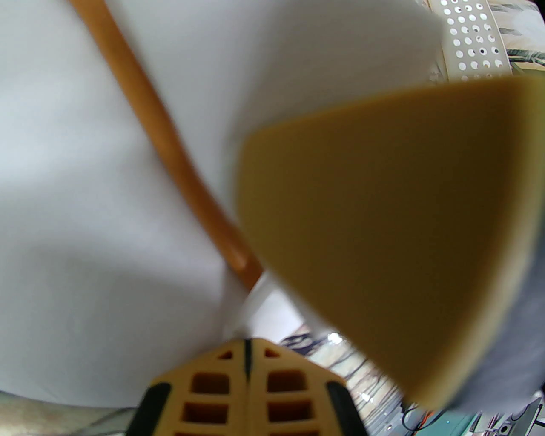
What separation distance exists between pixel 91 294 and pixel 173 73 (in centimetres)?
5.9

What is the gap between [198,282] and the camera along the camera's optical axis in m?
0.078

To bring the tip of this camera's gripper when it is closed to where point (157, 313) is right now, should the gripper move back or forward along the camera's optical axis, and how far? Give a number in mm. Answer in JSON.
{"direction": "back", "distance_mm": 20}

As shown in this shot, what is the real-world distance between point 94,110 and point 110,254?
0.036m

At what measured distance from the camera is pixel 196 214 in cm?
7.6

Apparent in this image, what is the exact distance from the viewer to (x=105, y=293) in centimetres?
6.4

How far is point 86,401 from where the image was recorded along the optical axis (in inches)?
2.42

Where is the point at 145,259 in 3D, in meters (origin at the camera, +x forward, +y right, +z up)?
(0.070, -0.026, -0.013)

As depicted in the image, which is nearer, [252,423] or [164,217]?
[252,423]

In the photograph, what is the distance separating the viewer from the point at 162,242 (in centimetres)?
7.2

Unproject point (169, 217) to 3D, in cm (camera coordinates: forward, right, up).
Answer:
(7.2, -2.0, -0.2)

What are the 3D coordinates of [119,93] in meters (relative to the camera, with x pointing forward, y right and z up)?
(0.061, -0.032, 0.029)

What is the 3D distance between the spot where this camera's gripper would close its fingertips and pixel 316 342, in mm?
47

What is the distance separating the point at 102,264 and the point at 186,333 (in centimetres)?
3.2

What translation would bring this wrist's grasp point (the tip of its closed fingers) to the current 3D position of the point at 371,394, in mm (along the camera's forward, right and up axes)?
(82, 105, -104)

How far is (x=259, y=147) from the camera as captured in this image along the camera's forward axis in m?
0.062

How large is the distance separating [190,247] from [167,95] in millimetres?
40

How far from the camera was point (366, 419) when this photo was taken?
18.6cm

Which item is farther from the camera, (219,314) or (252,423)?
(219,314)

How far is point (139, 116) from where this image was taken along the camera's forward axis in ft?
0.211

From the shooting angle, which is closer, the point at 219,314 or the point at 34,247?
the point at 34,247

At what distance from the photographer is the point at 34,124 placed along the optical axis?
0.050m

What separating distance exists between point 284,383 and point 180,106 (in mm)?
82

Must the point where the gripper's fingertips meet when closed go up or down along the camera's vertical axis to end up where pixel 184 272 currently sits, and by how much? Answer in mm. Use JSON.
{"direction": "up", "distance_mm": 29}
